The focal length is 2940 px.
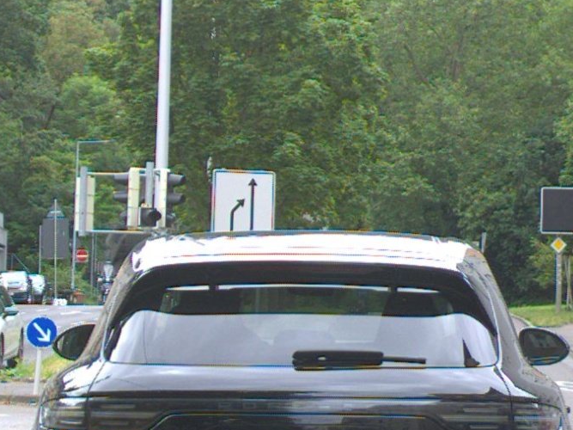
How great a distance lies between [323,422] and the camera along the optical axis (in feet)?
30.7

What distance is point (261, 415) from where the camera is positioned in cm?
942

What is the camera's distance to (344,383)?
31.0 ft

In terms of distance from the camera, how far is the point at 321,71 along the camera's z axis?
5862 cm

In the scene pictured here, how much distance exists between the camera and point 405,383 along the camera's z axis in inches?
370

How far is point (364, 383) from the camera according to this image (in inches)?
371

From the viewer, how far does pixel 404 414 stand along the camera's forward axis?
9417 millimetres

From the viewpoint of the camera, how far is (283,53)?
61.2m
